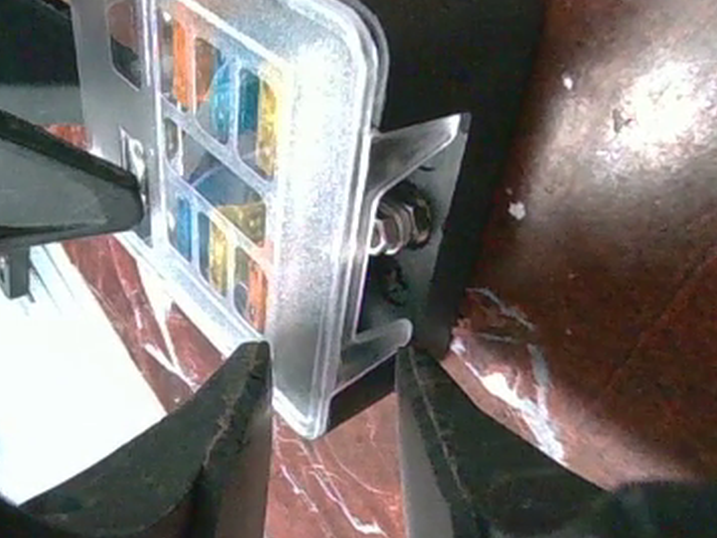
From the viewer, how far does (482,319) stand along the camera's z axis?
0.152 metres

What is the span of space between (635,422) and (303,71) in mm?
79

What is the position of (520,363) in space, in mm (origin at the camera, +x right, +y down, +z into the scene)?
(30, 18, 148)

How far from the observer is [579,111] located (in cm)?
11.9

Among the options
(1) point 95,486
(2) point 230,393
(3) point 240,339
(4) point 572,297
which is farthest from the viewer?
(3) point 240,339

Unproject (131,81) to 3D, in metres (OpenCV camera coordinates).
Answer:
(-0.044, -0.037, 0.153)

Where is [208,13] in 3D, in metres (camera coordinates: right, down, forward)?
(-0.024, -0.040, 0.124)

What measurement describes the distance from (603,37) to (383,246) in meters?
0.045

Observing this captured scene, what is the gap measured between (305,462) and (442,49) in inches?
6.15

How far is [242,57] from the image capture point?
121 mm

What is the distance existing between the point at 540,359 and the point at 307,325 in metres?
0.044

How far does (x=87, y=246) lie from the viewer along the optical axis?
31.5cm

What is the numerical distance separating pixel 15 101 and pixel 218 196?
0.087 meters

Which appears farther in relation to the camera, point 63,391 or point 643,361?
point 63,391

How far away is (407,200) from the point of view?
0.129 meters

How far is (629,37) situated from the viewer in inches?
4.29

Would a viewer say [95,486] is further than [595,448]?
No

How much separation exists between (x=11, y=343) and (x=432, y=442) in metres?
0.438

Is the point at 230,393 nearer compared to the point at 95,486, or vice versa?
the point at 95,486

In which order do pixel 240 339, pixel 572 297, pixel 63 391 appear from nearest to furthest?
pixel 572 297
pixel 240 339
pixel 63 391

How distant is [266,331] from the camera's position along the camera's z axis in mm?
144

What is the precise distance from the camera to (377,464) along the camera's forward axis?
87mm

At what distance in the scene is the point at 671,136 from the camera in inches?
4.31
